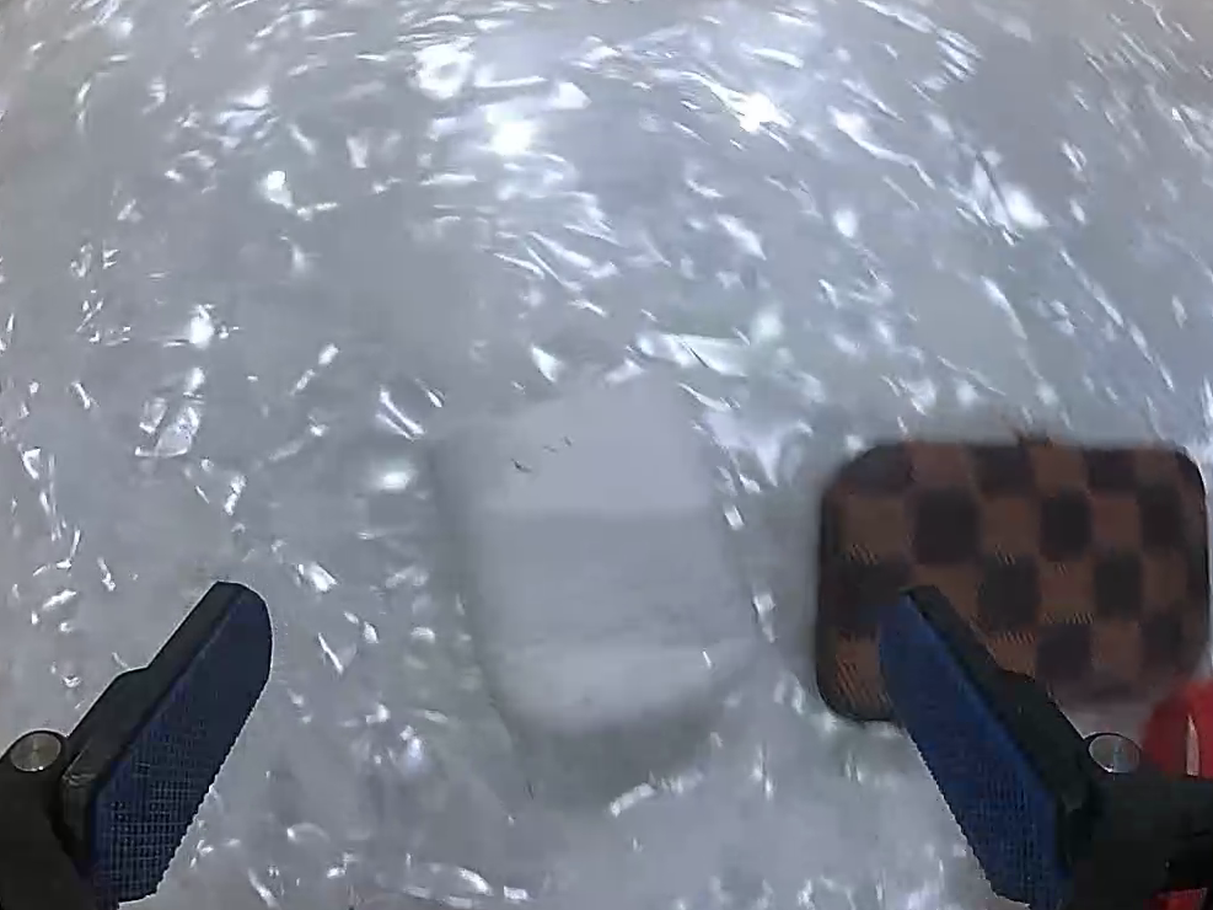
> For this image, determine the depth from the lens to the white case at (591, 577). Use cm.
13.4 cm.
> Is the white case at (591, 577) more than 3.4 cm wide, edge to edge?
Yes
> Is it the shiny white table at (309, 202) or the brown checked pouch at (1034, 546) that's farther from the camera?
It's the shiny white table.
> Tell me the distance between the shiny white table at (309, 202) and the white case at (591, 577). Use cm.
The distance is about 12.3 cm.
